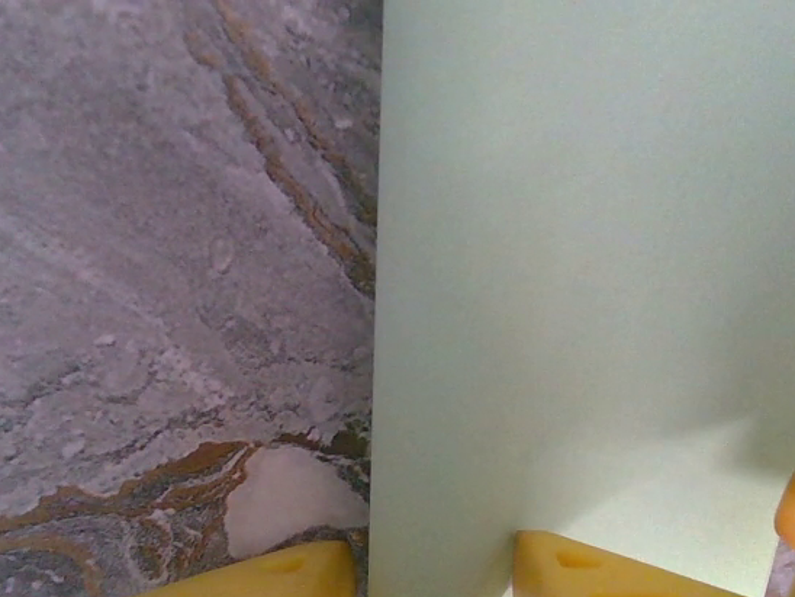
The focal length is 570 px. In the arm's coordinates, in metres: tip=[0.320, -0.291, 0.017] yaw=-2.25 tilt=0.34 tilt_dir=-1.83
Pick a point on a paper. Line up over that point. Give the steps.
Paper: at (627, 188)
Going straight down, the gripper lands at: (424, 563)
Offset right in the image ≈ 0.030 m
Offset up in the image ≈ 0.059 m
Image right, in the arm's axes = (cos(yaw), sin(yaw)) = (cos(-2.25), sin(-2.25)) = (-0.628, -0.778)
Image up, in the arm's axes = (-sin(yaw), cos(yaw)) = (0.778, -0.628)
Move = offset right · image right + offset up · image up = 0.030 · (-0.628, -0.778) + 0.059 · (0.778, -0.628) = (0.027, -0.060) m
New position = tip + move = (0.320, -0.291) + (0.027, -0.060) = (0.347, -0.351) m
Length of the move = √(0.027² + (-0.060)²) = 0.066 m
Lined up already (within 0.02 m)? 0.066 ≥ 0.02, so no
